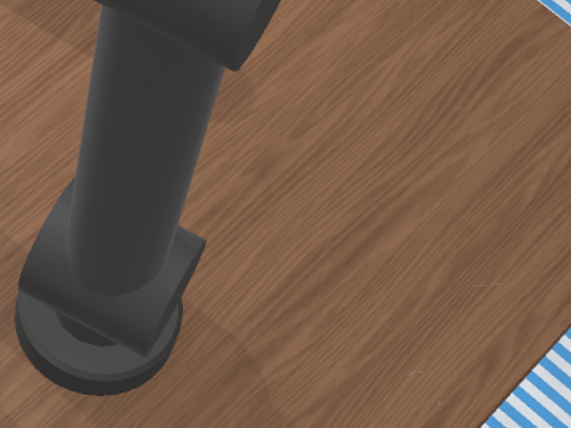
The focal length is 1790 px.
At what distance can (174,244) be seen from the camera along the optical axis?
1232 millimetres

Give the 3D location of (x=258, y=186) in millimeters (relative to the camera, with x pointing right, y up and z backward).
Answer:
(-22, 22, -1435)

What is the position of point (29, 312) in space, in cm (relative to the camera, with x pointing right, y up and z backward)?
(-18.7, -7.2, -129.7)

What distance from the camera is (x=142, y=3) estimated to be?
843 millimetres

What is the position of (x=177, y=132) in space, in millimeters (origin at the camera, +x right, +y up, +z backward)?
(-60, 45, -989)

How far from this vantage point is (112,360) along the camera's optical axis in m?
1.293

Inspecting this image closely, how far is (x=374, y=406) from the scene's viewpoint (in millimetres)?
1362

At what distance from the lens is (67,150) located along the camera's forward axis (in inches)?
55.59

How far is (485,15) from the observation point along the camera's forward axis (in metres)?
1.571

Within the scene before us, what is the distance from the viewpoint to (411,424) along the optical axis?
1362 millimetres

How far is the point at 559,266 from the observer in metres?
1.461

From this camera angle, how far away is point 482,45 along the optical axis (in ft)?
5.100
